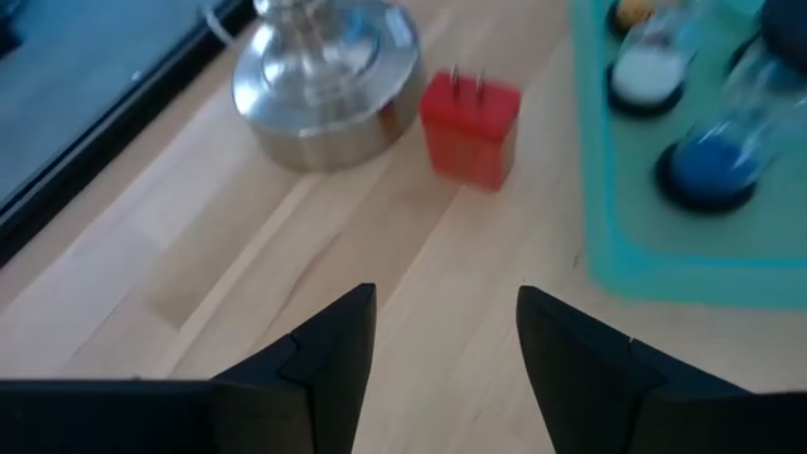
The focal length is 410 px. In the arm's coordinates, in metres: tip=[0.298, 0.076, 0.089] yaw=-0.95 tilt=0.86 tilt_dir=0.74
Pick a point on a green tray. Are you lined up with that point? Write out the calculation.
Green tray: at (682, 240)
Going straight down, the gripper lands at: (458, 369)
Error right in the image ≈ 0.117 m
Error up in the image ≈ 0.058 m
Image right, in the arm's axes = (cos(yaw), sin(yaw)) = (cos(-0.95), sin(-0.95)) = (0.582, -0.813)
Image up, in the arm's axes = (-sin(yaw), cos(yaw)) = (0.813, 0.582)
Move = error right × image right + error up × image up = 0.117 × (0.582, -0.813) + 0.058 × (0.813, 0.582) = (0.115, -0.061) m
Goal = tip + move = (0.298, 0.076) + (0.115, -0.061) = (0.413, 0.015) m
Distance to move = √(0.115² + (-0.061)²) = 0.130 m
Lined up (within 0.02 m)? 0.130 ≥ 0.02, so no
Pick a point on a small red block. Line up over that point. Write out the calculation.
Small red block: at (469, 126)
Going straight down, the gripper lands at: (458, 369)
Error right in the image ≈ 0.013 m
Error up in the image ≈ 0.101 m
Image right, in the arm's axes = (cos(yaw), sin(yaw)) = (cos(-0.95), sin(-0.95)) = (0.582, -0.813)
Image up, in the arm's axes = (-sin(yaw), cos(yaw)) = (0.813, 0.582)
Move = error right × image right + error up × image up = 0.013 × (0.582, -0.813) + 0.101 × (0.813, 0.582) = (0.090, 0.048) m
Goal = tip + move = (0.298, 0.076) + (0.090, 0.048) = (0.388, 0.124) m
Distance to move = √(0.090² + 0.048²) = 0.102 m
Lined up already (within 0.02 m)? 0.102 ≥ 0.02, so no
